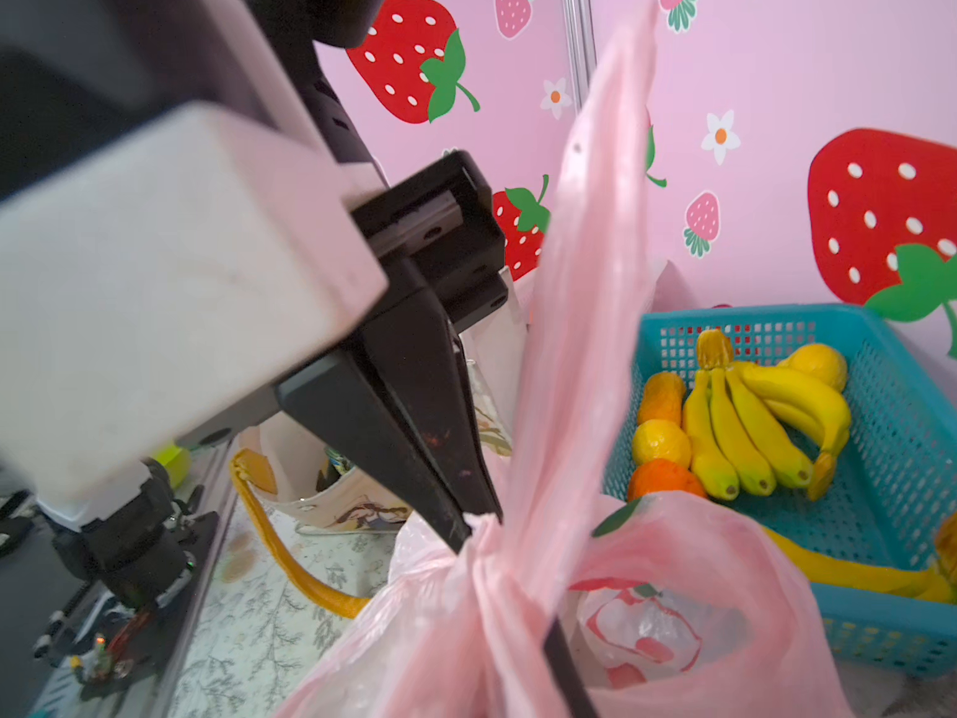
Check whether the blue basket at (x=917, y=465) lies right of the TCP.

Yes

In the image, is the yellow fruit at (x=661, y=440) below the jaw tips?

No

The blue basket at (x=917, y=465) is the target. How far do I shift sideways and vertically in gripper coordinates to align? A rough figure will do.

Right by 32 centimeters; down by 14 centimeters

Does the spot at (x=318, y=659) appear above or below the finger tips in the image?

Below

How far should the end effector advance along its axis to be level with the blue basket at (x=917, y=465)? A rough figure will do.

Approx. 18 centimeters

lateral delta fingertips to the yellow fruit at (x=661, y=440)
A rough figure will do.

Right by 15 centimeters

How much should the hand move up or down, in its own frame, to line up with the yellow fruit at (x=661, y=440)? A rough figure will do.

Down by 18 centimeters

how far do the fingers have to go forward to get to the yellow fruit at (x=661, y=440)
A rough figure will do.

Approx. 25 centimeters

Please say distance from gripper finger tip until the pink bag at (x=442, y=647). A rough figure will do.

Approx. 3 centimeters

